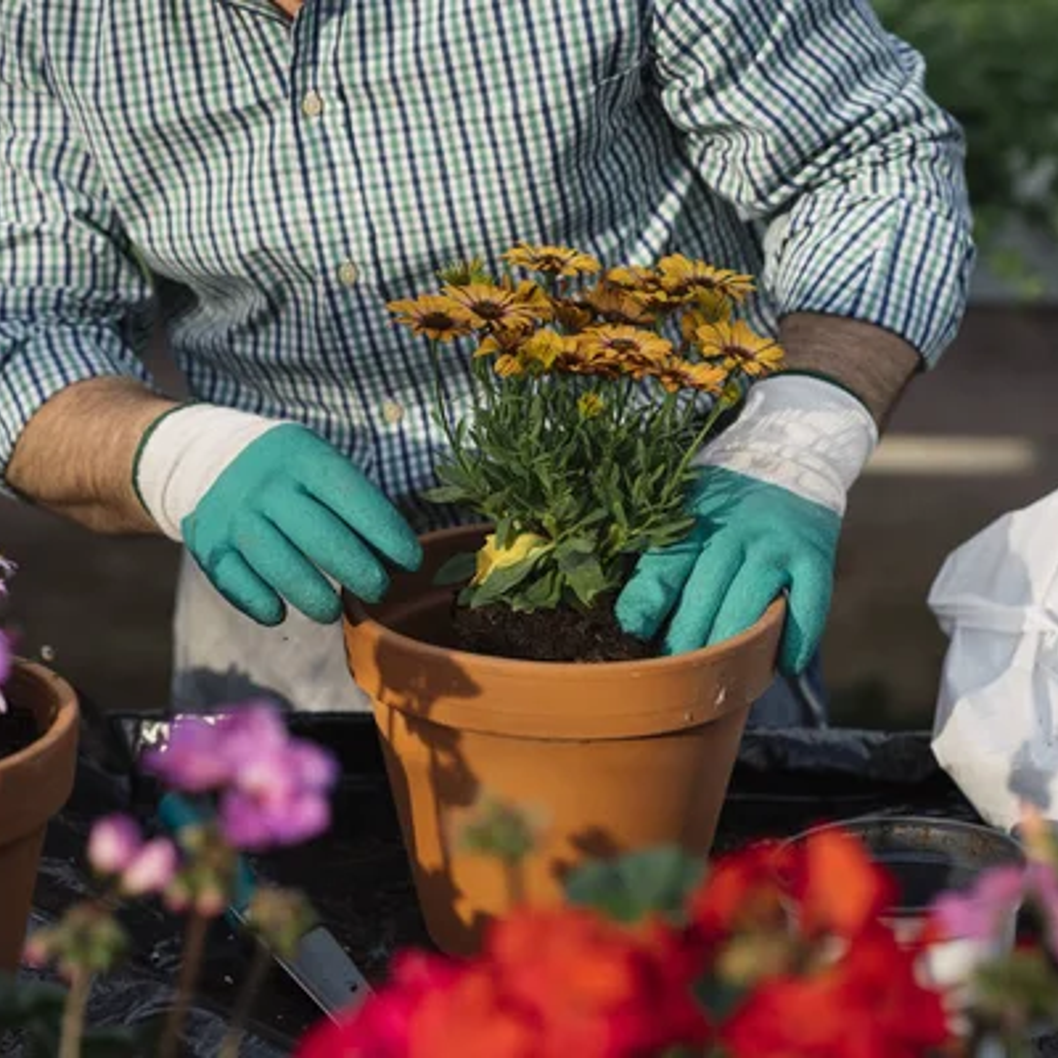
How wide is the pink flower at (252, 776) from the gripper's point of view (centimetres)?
~7.1 centimetres
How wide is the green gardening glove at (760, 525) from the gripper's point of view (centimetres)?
~9.3 centimetres
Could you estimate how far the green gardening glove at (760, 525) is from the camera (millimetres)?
~1707 millimetres
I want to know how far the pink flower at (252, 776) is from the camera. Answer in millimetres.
~1187 millimetres
